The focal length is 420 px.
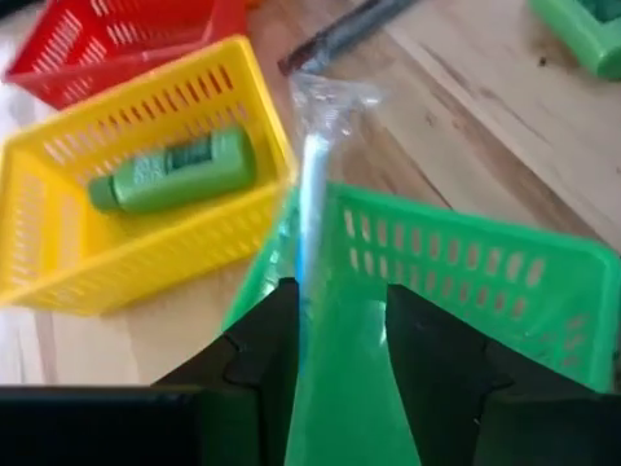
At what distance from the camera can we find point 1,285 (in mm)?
195

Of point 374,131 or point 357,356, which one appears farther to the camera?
point 374,131

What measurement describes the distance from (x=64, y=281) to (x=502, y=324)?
192mm

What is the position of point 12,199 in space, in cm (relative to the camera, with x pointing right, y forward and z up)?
(-16.2, 22.5, 1.8)

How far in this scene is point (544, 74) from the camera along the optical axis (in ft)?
0.802

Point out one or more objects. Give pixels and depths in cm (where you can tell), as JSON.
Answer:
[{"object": "green basket", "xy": [475, 280], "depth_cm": 16.6}, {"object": "clear-wrapped toothbrush", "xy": [312, 194]}]

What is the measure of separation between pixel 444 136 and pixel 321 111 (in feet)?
0.362

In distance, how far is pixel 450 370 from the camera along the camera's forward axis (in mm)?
69

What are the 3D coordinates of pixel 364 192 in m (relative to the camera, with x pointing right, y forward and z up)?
(0.021, 0.162, 0.016)

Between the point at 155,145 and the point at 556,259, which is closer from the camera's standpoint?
the point at 556,259

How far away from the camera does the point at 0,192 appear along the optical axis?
221 mm

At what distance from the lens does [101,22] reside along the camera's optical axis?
34.9 centimetres

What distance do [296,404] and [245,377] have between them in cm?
13.4

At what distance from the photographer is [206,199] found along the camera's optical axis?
0.811ft

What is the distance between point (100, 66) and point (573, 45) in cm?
27.9

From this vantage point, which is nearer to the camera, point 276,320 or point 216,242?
point 276,320

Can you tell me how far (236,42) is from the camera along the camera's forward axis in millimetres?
232

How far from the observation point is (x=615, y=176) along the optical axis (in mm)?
203
